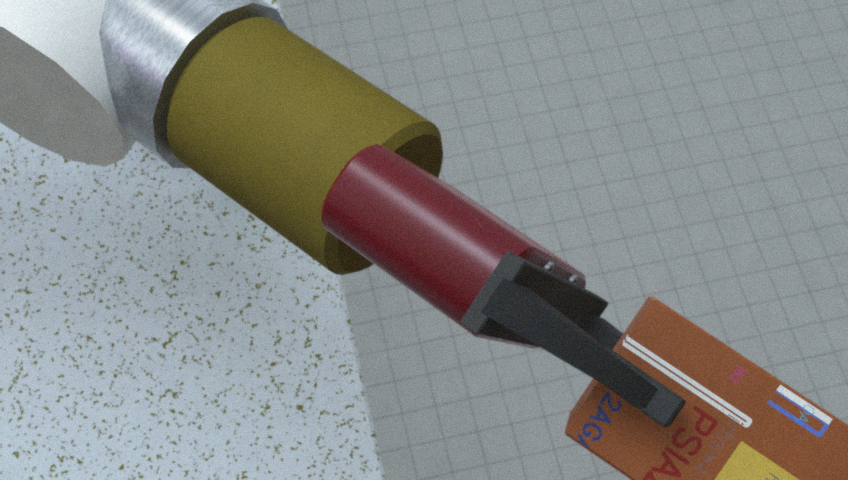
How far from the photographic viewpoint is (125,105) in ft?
1.27

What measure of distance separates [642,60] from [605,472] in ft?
2.09

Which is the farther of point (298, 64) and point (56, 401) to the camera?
point (56, 401)

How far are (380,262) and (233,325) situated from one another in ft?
1.06

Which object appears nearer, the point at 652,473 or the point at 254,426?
the point at 652,473

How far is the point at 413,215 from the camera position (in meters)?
0.32

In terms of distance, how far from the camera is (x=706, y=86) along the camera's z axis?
5.641ft

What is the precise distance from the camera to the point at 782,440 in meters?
0.30

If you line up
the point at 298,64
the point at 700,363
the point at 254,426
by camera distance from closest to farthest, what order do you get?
the point at 700,363, the point at 298,64, the point at 254,426

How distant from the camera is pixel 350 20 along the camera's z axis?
1.76 metres

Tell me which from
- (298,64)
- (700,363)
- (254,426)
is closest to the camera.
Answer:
(700,363)

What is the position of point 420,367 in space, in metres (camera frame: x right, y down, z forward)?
(-0.005, 0.167, 1.514)

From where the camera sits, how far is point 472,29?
1.76m

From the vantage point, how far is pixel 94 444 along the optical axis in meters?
0.61

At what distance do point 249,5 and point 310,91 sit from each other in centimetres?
4.6

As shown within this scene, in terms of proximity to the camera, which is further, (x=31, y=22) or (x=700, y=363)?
(x=31, y=22)

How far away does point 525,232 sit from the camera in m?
1.60

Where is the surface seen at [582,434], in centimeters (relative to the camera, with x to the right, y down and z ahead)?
(4.2, 5.1, 30.6)

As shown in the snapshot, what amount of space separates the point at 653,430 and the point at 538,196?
1.34 m

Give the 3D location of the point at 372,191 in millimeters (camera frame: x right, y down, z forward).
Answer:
(-15, -14, 328)

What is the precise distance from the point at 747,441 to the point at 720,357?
2.3 centimetres

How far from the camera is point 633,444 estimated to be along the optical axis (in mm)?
303
